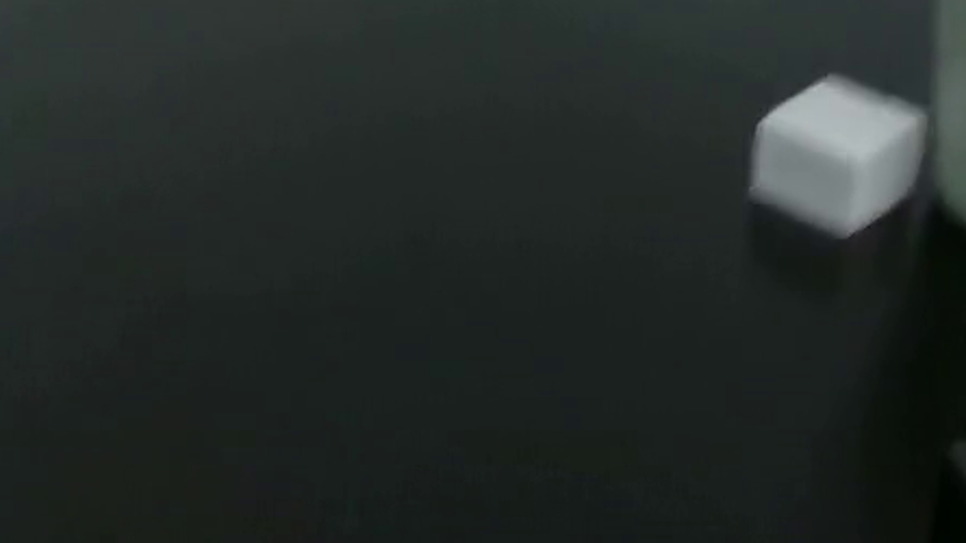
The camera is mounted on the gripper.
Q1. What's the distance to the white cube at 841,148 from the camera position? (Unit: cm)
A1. It's 37.5 cm away.

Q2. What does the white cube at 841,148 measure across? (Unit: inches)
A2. 1.9 in, roughly.

